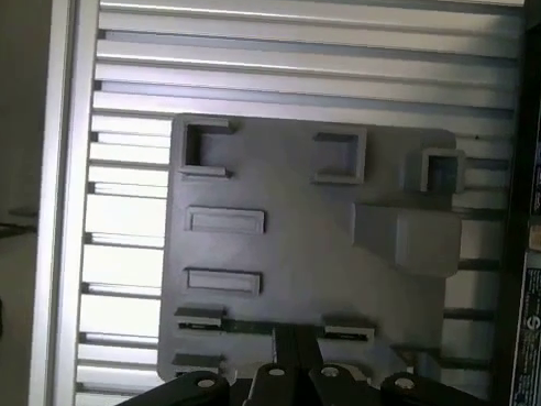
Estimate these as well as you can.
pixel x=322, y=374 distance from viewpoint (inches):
4
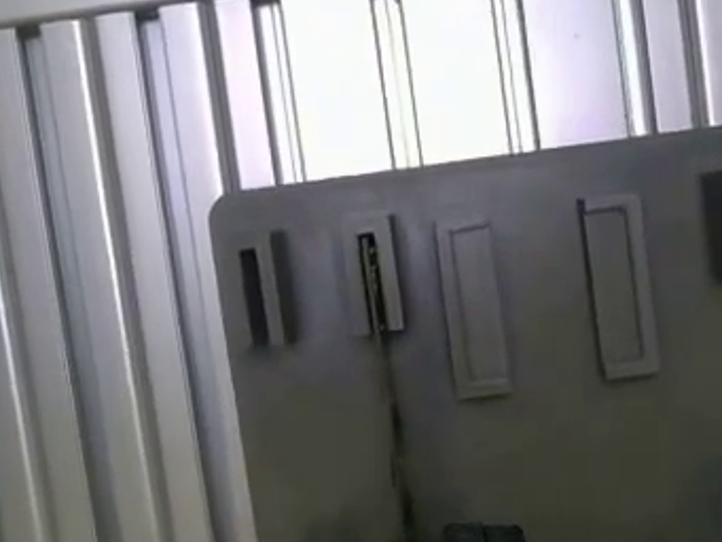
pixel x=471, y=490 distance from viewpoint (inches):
11
